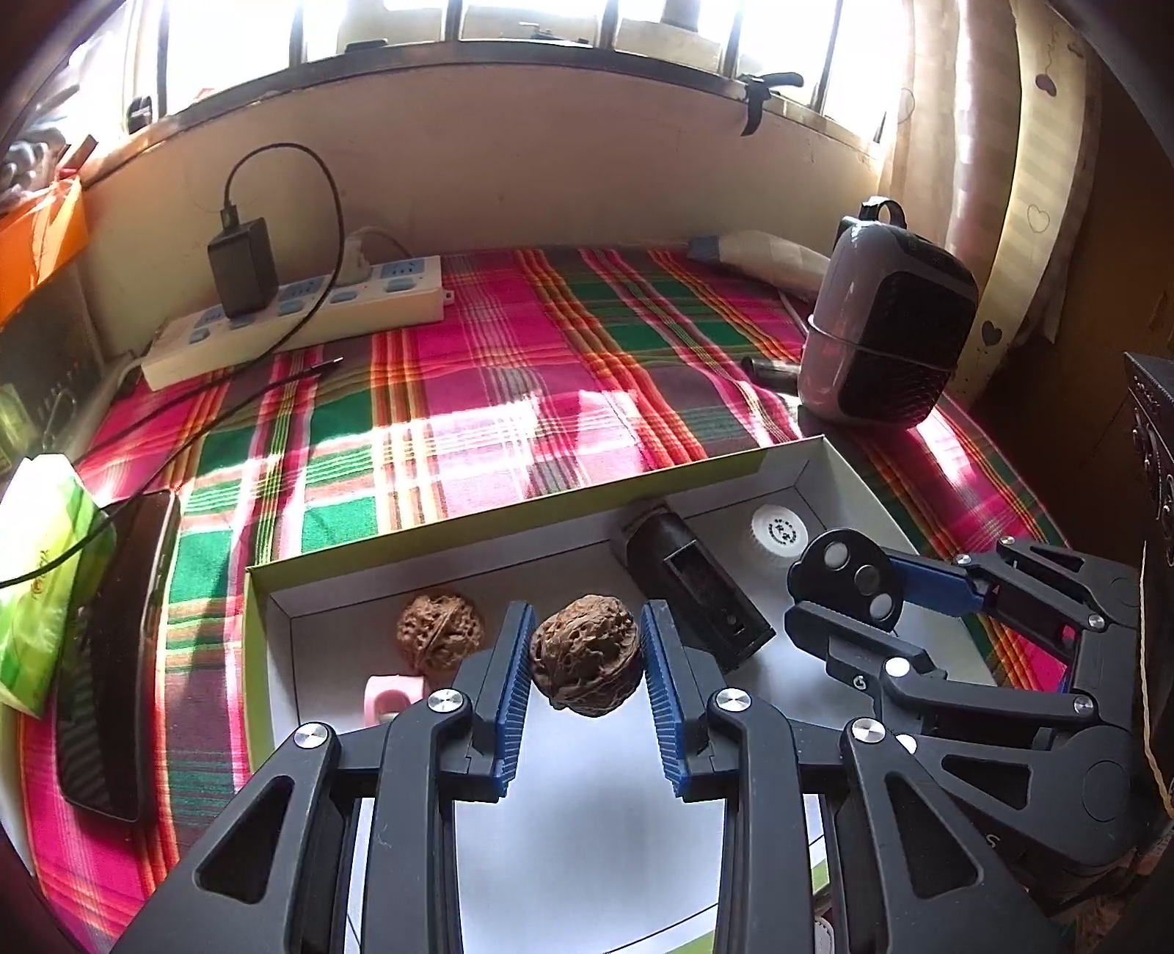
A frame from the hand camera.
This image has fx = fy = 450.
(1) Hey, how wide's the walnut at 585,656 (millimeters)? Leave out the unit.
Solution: 28
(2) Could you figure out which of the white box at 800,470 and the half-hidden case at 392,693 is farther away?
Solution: white box
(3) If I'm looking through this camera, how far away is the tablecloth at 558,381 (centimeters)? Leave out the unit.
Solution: 24.4
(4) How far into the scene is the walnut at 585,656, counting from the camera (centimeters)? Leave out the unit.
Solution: 9.8
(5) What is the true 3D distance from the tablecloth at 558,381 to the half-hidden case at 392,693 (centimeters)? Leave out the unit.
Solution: 18.3
